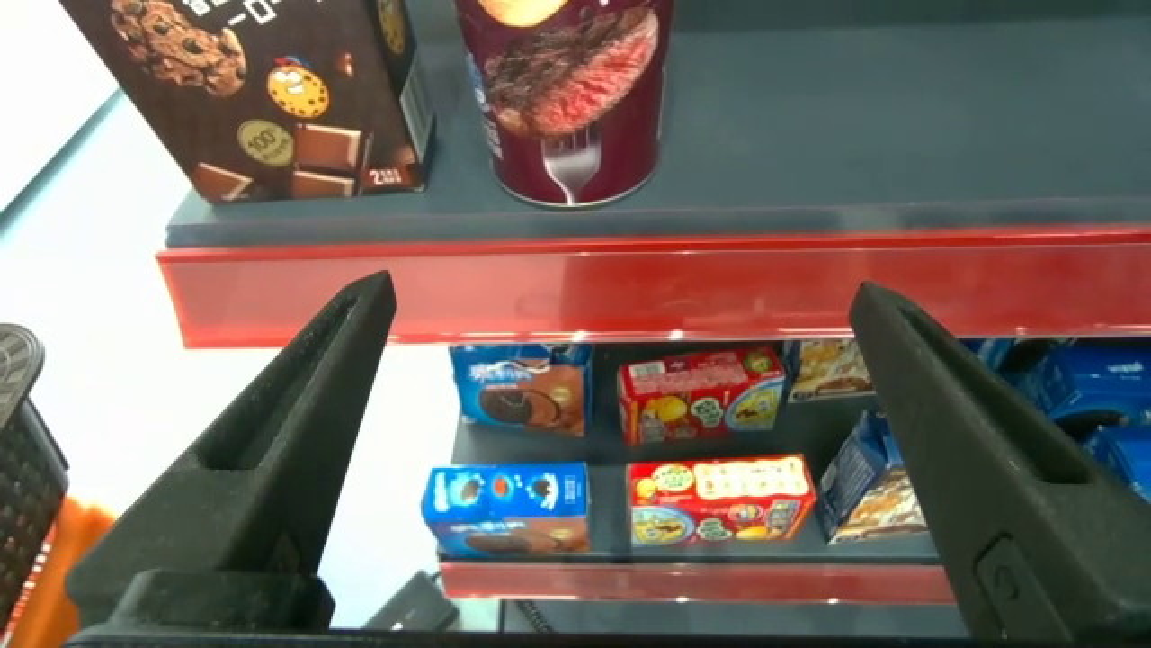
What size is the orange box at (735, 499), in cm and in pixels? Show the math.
Actual size: about 15.0 cm
Opposite edges: (631, 505), (816, 496)
Size in pixels = sqrt((816 - 631)^2 + (505 - 496)^2) = 185 px
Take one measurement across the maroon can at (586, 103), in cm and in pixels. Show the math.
Actual size: about 6.0 cm
Opposite edges: (479, 103), (660, 103)
Size in pixels = 660 - 479 = 181 px
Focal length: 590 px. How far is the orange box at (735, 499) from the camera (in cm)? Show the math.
Distance from the camera = focal length * actual size / size in pixels = 590 * 15.0 / 185 = 47.8 cm
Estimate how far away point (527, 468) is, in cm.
50.0
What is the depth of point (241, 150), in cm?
20.5
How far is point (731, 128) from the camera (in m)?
0.237
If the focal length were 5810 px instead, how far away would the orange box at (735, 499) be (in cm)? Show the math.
Distance from the camera = focal length * actual size / size in pixels = 5810 * 15.0 / 185 = 471.1 cm
